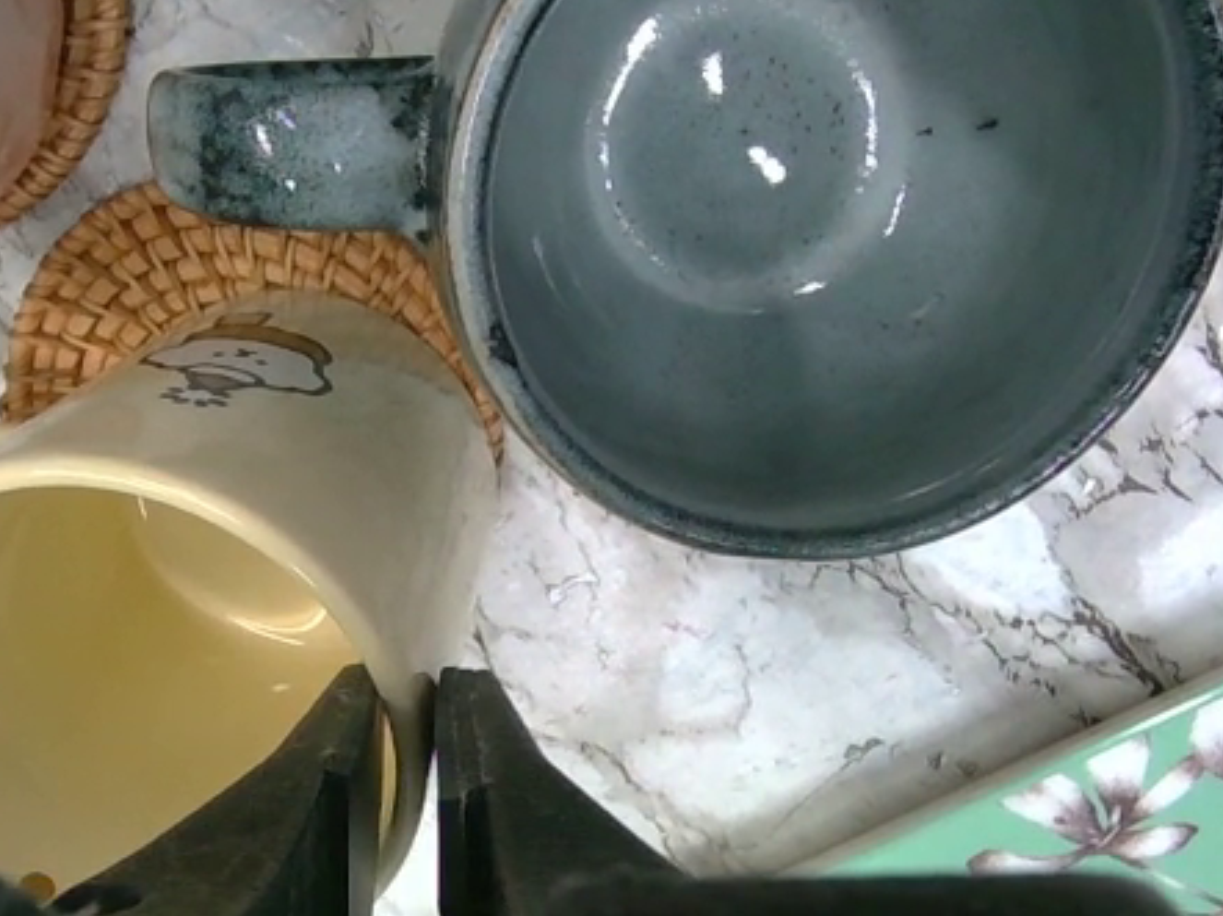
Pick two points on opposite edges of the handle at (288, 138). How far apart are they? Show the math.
Physical size ≈ 1.8 cm
Edges: (285, 225), (291, 65)
Size in pixels = sqrt((291 - 285)^2 + (225 - 65)^2) = 160 px
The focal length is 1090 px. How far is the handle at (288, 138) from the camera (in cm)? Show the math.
Distance = focal length * physical size / size in pixels = 1090 * 1.8 / 160 = 12.3 cm
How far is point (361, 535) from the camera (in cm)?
13.9
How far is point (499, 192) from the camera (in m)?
0.120
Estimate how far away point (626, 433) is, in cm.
14.4
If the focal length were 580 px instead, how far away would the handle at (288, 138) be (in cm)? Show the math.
Distance = focal length * physical size / size in pixels = 580 * 1.8 / 160 = 6.5 cm
